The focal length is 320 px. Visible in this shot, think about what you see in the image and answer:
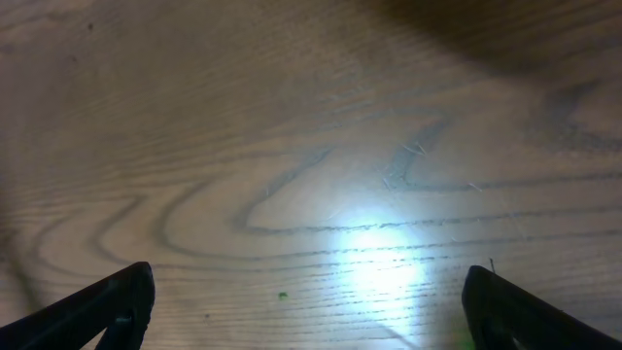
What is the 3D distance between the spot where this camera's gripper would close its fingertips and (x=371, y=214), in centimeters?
14.9

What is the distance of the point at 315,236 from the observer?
10.06 inches

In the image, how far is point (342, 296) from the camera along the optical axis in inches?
10.17

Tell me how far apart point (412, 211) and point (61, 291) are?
0.429m

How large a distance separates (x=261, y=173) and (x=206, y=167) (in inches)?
2.12

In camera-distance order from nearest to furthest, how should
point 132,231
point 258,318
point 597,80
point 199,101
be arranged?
point 597,80, point 199,101, point 258,318, point 132,231

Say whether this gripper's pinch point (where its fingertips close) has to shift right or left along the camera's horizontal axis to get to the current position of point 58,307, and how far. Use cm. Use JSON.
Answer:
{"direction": "left", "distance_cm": 5.2}

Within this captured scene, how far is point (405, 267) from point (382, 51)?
0.157 meters

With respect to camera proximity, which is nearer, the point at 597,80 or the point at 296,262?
the point at 597,80

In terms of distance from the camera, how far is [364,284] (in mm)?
250

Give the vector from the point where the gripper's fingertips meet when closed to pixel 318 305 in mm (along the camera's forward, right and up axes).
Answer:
(173, 9, -78)

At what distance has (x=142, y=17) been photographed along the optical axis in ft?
0.877

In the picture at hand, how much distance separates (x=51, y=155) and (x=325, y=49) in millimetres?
323

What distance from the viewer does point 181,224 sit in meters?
0.299

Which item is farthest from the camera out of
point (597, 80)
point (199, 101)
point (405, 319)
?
point (199, 101)

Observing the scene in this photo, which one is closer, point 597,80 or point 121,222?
point 597,80

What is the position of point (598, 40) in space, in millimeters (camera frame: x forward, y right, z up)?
(173, 161, 74)

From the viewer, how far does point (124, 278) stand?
0.082 metres

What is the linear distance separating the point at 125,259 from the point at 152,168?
114 millimetres

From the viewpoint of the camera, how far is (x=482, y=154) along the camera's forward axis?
20.3 centimetres

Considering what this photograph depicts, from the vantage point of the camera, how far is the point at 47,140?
338mm

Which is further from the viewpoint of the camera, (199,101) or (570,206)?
(199,101)

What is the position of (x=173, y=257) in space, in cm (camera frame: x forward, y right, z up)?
(31.1, -13.3, -8.3)

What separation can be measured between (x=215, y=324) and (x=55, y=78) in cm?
29.4

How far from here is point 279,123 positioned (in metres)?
0.246

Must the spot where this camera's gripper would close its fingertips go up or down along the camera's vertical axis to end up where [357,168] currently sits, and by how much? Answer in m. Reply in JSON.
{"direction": "up", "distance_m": 0.038}

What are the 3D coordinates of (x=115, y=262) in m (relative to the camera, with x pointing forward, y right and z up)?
(0.342, -0.211, -0.098)
